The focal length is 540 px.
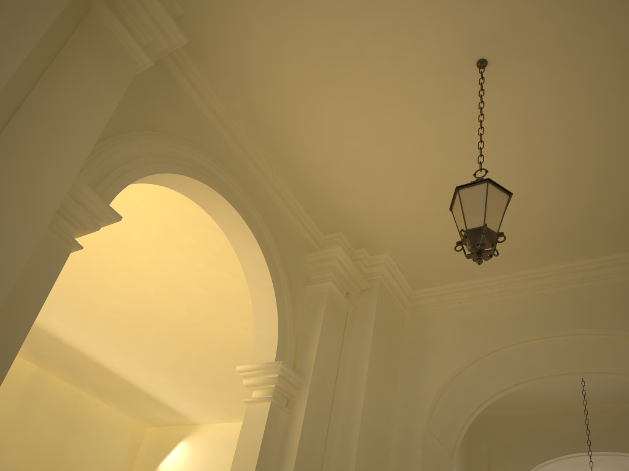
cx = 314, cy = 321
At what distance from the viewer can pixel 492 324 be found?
781 cm

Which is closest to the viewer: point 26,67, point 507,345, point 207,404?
point 26,67

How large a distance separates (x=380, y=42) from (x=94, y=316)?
863 centimetres

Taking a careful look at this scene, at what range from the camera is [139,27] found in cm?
493

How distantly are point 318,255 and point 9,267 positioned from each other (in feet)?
14.9

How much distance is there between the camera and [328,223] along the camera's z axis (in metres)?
7.65

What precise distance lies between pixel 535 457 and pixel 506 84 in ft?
26.0

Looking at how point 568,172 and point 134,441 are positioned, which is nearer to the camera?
point 568,172

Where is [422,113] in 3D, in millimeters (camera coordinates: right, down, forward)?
(1190, -2280, 5902)

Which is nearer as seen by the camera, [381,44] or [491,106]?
[381,44]

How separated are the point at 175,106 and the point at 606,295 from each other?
5896 mm

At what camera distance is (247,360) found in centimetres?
1206

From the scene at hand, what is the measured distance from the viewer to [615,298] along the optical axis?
7088mm

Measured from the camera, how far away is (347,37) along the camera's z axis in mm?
5320

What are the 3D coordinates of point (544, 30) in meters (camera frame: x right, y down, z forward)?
(2.12, -2.68, 4.95)

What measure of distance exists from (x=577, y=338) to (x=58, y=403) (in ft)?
43.6

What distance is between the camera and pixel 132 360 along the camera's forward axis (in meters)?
13.1

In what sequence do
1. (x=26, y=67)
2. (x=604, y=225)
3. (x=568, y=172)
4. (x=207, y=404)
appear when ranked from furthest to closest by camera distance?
(x=207, y=404)
(x=604, y=225)
(x=568, y=172)
(x=26, y=67)

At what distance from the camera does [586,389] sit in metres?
10.4

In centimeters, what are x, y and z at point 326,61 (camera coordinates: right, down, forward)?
(12, -270, 558)

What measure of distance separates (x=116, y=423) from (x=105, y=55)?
13786mm

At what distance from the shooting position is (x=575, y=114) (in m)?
5.61

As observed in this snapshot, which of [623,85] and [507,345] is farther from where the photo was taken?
[507,345]
